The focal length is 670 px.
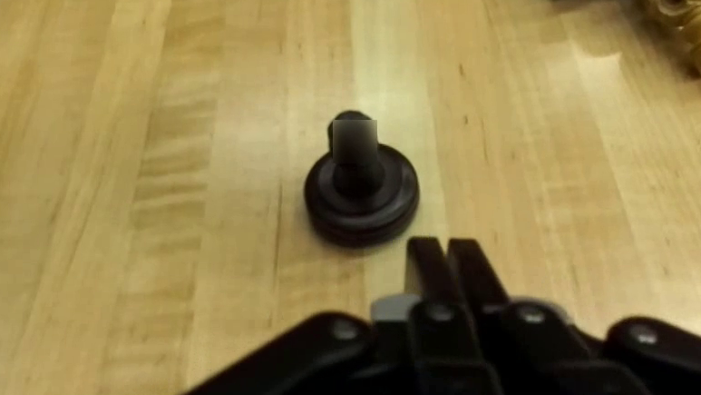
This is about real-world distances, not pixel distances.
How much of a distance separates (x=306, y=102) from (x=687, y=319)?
0.143 metres

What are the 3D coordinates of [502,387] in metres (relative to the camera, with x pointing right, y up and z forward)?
(0.028, -0.035, 0.123)

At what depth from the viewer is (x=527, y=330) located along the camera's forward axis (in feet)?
0.400

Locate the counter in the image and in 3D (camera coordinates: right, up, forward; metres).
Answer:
(92, 247), at (-0.087, -0.017, 0.220)

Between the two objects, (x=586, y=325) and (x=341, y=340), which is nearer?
(x=341, y=340)

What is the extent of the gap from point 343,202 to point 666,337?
0.342 ft

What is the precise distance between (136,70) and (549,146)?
16.3 centimetres

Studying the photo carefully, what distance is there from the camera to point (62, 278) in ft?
0.704

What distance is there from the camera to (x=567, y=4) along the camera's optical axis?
10.15 inches

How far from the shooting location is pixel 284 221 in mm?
217

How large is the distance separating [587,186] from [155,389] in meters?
0.144

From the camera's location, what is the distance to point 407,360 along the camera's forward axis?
0.385ft

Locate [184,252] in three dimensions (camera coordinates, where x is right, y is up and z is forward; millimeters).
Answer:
(-54, -18, 214)

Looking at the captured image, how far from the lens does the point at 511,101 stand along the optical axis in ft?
0.768

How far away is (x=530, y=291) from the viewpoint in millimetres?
192

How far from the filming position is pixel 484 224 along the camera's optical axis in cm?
20.7

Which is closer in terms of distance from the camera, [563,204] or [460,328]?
[460,328]

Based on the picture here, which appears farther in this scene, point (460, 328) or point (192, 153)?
point (192, 153)
